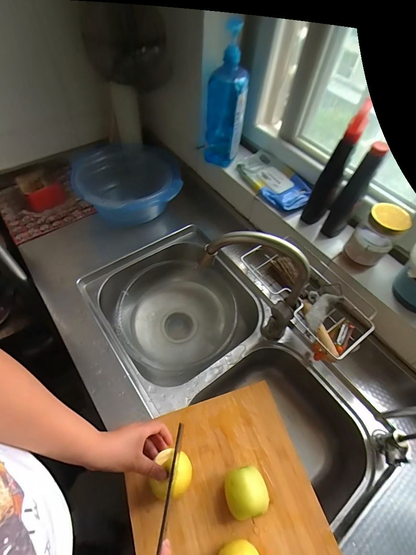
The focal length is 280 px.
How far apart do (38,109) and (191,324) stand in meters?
0.701

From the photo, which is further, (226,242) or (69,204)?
(69,204)

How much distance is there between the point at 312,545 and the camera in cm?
43.1

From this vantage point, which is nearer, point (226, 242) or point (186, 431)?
point (226, 242)

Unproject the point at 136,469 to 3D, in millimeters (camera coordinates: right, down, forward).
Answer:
(-103, 275, 399)

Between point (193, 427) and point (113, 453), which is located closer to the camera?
point (113, 453)

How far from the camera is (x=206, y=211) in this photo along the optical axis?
0.908 metres

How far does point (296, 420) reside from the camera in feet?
2.187

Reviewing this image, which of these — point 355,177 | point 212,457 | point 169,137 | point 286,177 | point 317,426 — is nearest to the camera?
point 212,457

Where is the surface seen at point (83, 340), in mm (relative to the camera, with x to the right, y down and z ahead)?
(-268, 136, 600)

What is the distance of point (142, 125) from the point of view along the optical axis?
97.8 centimetres

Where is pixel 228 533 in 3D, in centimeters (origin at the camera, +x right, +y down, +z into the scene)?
(3.1, 39.5, 42.9)

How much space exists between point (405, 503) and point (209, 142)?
0.875 m

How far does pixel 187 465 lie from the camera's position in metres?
0.431

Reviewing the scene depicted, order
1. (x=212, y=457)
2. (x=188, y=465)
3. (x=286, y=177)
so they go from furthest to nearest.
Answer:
(x=286, y=177), (x=212, y=457), (x=188, y=465)

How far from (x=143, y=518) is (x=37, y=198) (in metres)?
0.776

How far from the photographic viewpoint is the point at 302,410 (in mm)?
659

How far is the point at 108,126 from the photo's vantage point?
90.4 cm

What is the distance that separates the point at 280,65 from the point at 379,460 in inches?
37.22

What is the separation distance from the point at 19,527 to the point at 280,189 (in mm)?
722

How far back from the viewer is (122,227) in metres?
0.803

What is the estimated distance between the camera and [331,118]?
80.2 centimetres

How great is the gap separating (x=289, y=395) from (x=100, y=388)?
0.439 metres
